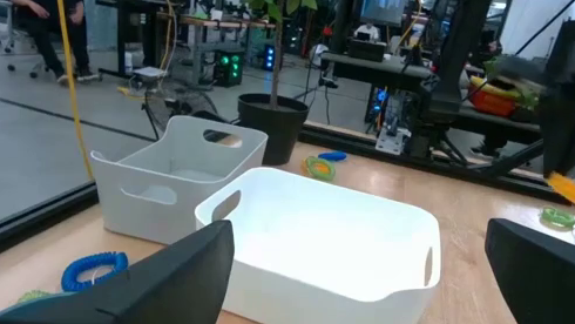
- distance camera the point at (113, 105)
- 345.0 centimeters
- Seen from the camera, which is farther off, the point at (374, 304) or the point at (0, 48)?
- the point at (0, 48)
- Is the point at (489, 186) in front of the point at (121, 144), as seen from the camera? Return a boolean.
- true
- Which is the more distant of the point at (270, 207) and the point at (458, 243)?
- the point at (458, 243)
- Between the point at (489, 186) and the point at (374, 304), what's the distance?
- 53.4 centimeters
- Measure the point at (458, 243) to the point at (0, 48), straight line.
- 499.1 centimeters
